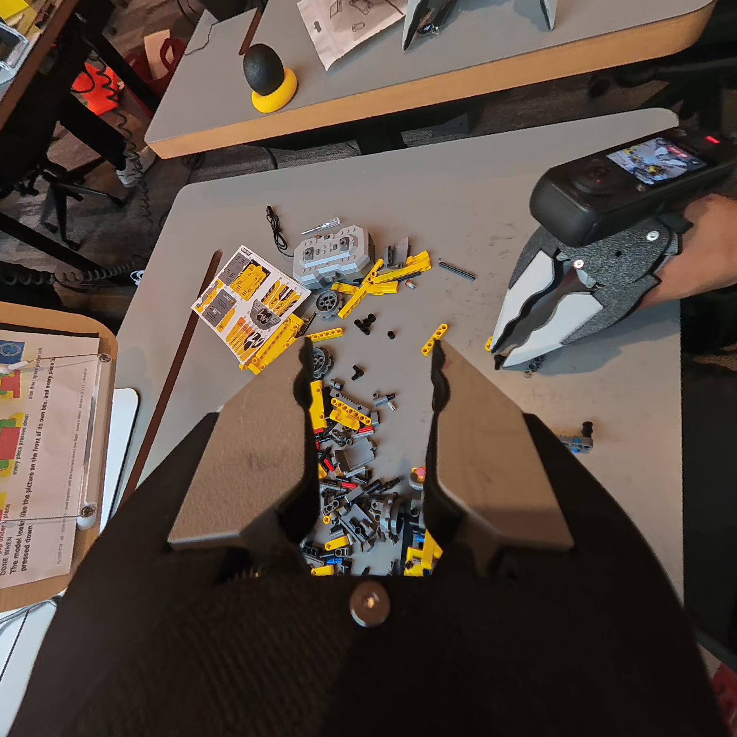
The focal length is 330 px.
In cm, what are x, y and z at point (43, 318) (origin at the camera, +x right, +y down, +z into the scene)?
(-41.8, -6.3, 43.4)

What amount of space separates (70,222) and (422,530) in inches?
118.84

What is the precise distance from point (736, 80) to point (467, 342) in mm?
1187

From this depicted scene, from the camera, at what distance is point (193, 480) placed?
0.240 feet

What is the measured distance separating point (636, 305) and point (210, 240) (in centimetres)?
58.9

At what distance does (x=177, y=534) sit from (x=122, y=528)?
0.011 m

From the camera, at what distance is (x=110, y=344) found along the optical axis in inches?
18.48

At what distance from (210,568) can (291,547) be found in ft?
0.045

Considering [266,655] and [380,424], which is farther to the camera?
[380,424]

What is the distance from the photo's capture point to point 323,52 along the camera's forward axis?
44.2 centimetres

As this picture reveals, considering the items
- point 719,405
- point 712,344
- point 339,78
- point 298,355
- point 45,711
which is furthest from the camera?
point 712,344

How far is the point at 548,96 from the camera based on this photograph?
1224mm

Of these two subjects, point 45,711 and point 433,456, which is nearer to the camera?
point 45,711

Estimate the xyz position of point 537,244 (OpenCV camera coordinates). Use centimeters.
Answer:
(13.8, -10.1, 27.0)

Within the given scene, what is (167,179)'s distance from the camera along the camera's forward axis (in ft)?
6.444

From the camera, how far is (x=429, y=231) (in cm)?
41.1

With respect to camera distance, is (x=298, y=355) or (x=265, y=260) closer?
(x=298, y=355)

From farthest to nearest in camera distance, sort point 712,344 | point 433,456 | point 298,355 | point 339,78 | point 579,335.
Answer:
point 712,344 → point 339,78 → point 579,335 → point 298,355 → point 433,456

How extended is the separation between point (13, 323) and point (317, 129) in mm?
472

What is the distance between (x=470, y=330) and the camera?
35.2 cm

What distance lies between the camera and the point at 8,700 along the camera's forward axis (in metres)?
0.413

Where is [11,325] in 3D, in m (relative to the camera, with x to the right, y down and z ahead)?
(-0.434, -0.052, 0.411)

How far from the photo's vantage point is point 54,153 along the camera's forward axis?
2.686 m
